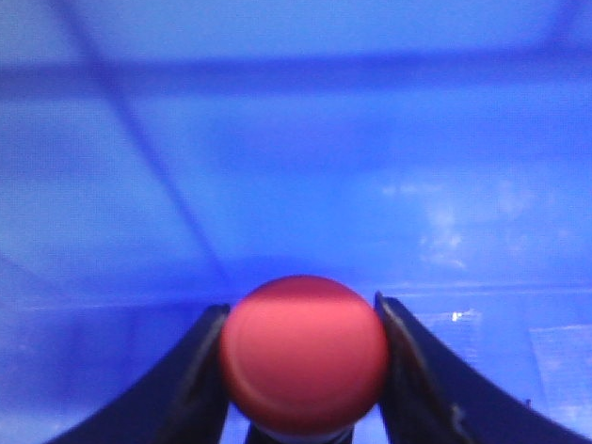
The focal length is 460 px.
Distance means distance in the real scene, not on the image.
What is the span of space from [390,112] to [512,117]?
2.5cm

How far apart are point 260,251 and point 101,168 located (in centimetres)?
6.3

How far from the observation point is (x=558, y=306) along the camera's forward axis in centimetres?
18.5

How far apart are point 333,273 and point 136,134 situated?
0.101 m

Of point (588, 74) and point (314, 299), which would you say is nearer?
point (588, 74)

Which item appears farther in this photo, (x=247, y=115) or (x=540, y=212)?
(x=540, y=212)

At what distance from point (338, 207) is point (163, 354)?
0.325 ft

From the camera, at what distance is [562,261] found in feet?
0.556

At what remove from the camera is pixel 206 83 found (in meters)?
0.085

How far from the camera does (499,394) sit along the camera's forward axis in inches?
2.92

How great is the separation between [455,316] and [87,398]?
0.143m

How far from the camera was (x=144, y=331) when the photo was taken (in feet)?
0.608

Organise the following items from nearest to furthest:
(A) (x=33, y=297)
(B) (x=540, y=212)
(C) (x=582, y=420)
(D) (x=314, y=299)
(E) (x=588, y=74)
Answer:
(E) (x=588, y=74), (D) (x=314, y=299), (B) (x=540, y=212), (C) (x=582, y=420), (A) (x=33, y=297)

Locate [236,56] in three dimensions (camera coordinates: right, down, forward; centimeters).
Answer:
(-1.0, -2.8, 7.9)

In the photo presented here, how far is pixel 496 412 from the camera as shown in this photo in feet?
0.225

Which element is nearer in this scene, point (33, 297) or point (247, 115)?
point (247, 115)

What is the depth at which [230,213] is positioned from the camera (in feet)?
0.432

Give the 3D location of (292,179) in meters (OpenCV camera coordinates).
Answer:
(-0.001, -0.011, 0.115)

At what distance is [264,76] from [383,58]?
2.1 centimetres

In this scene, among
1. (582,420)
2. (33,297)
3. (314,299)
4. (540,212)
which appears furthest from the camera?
(33,297)

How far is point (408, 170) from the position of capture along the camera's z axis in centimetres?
11.3

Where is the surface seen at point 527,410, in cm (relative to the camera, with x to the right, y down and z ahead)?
(3.4, 2.8, 6.9)

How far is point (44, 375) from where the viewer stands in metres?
0.178
